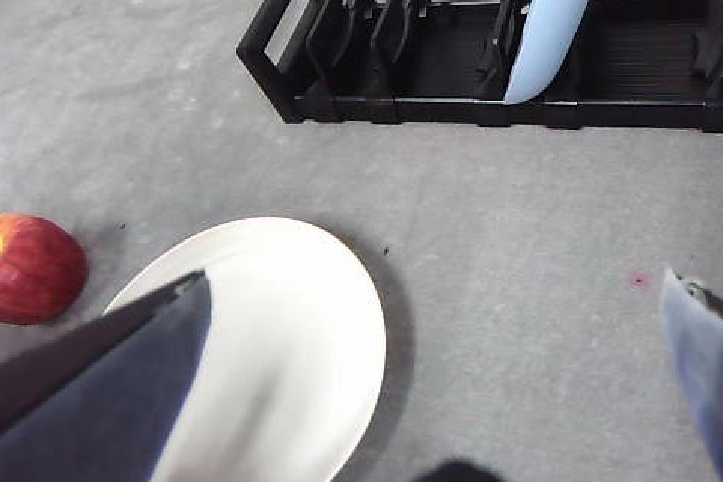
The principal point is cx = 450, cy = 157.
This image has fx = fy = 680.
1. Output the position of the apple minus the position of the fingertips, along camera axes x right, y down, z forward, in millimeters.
(-273, 44, 299)
